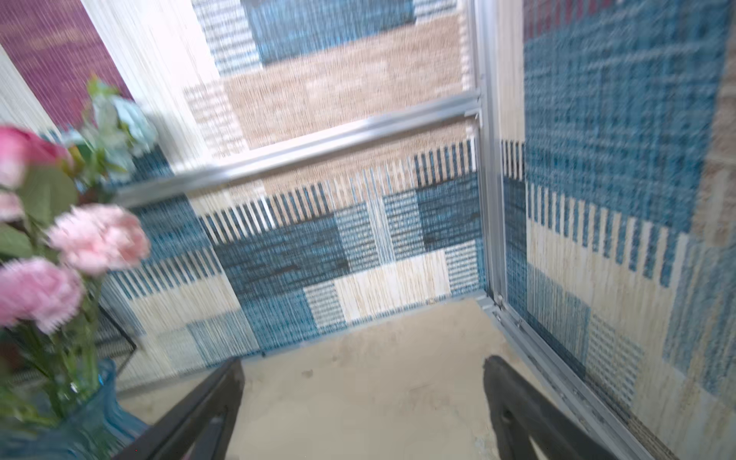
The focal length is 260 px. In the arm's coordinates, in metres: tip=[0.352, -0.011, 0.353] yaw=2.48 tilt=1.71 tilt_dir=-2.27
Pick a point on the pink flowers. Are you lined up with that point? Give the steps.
Pink flowers: pixel (97, 237)
Spot straight below the gripper: below the image
Offset right in the image ≈ -0.258 m
Offset up in the image ≈ 0.163 m
Image right, in the arm's axes = (cos(yaw), sin(yaw)) = (cos(2.48), sin(2.48)) = (-0.789, 0.614)
Image up, in the arm's axes = (-sin(yaw), cos(yaw)) = (-0.614, -0.789)
Move = offset right × image right + offset up × image up = -0.258 × (-0.789, 0.614) + 0.163 × (-0.614, -0.789) = (0.103, -0.287) m
Goal = tip + move = (0.352, -0.011) + (0.103, -0.287) = (0.455, -0.298) m
Length of the move = √(0.103² + (-0.287)²) = 0.305 m
Lined up (within 0.02 m)? 0.305 ≥ 0.02, so no
